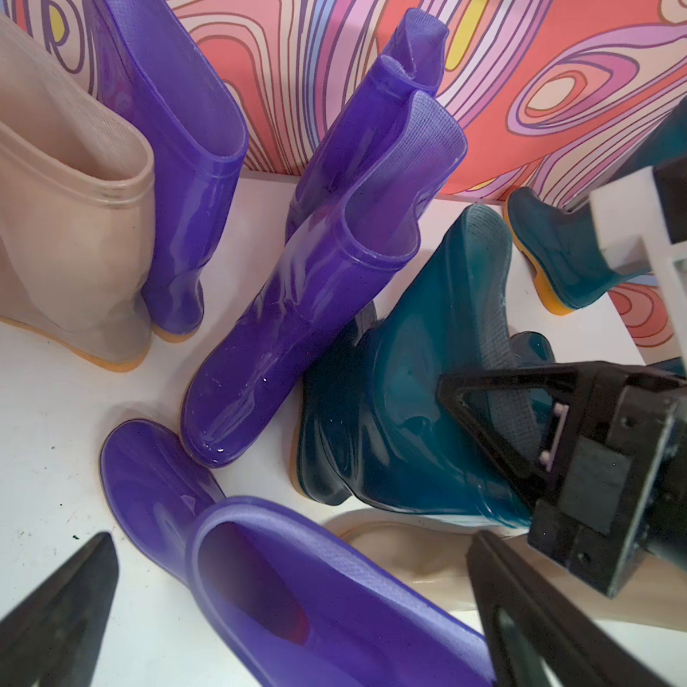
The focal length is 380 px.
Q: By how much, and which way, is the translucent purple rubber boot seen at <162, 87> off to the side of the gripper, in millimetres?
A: left 70
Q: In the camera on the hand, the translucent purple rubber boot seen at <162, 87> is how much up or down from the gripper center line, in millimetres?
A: up 107
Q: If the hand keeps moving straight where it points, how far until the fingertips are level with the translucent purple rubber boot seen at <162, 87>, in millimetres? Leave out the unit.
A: 182
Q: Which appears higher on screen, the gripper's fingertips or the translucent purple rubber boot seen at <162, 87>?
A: the translucent purple rubber boot seen at <162, 87>
